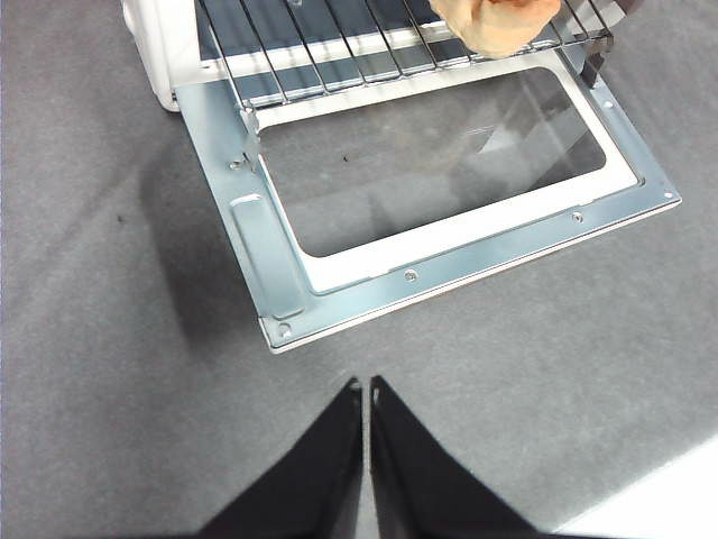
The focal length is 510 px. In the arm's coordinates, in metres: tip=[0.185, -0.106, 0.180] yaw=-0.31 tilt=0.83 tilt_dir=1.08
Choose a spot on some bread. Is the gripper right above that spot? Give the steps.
Bread: at (493, 23)
Going straight down, the gripper lands at: (310, 449)
Gap right in the picture ≈ 0.081 m
Gap up in the picture ≈ 0.211 m
Picture right, in the arm's axes = (cos(yaw), sin(yaw)) = (cos(-0.31), sin(-0.31)) = (0.952, -0.305)
Picture up, in the arm's axes = (-sin(yaw), cos(yaw)) = (0.305, 0.952)
Move = gap right × picture right + gap up × picture up = 0.081 × (0.952, -0.305) + 0.211 × (0.305, 0.952) = (0.141, 0.176) m
Target = tip + move = (0.185, -0.106) + (0.141, 0.176) = (0.326, 0.070) m
Distance to move = √(0.141² + 0.176²) = 0.226 m
Lined up (within 0.02 m)? 0.226 ≥ 0.02, so no
